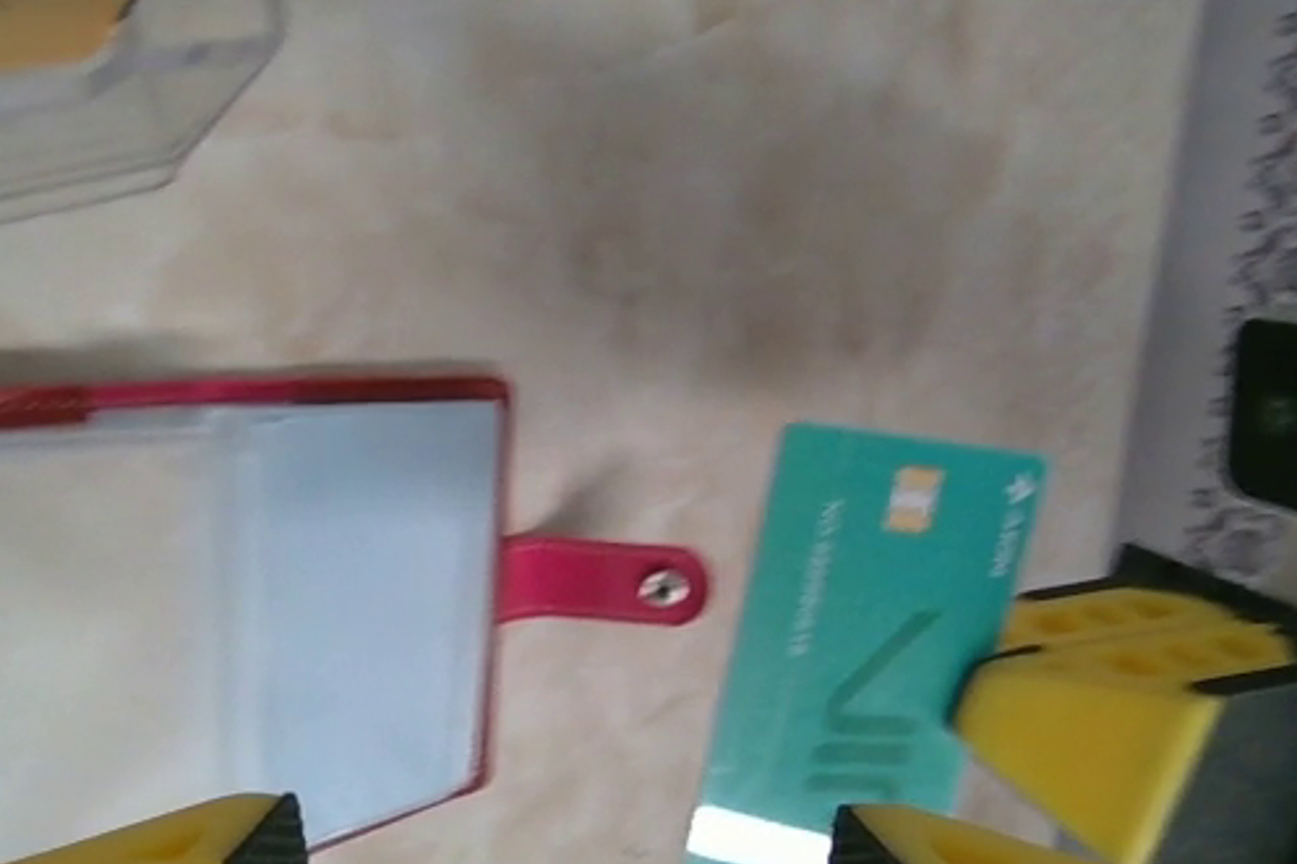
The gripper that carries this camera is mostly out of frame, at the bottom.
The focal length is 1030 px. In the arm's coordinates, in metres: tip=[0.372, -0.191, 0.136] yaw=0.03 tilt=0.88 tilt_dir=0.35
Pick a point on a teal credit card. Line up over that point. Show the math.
Teal credit card: pixel (893, 541)
Going straight down, the gripper lands at: (47, 584)
Error right in the image ≈ 0.100 m
Error up in the image ≈ 0.005 m
Image right, in the arm's axes = (cos(yaw), sin(yaw)) = (cos(0.03), sin(0.03)) = (1.000, 0.030)
Image up, in the arm's axes = (-sin(yaw), cos(yaw)) = (-0.030, 1.000)
Move = error right × image right + error up × image up = 0.100 × (1.000, 0.030) + 0.005 × (-0.030, 1.000) = (0.100, 0.008) m
Target = tip + move = (0.372, -0.191) + (0.100, 0.008) = (0.472, -0.183) m
Length of the move = √(0.100² + 0.008²) = 0.100 m
Lined up before moving (within 0.02 m)? 0.100 ≥ 0.02, so no
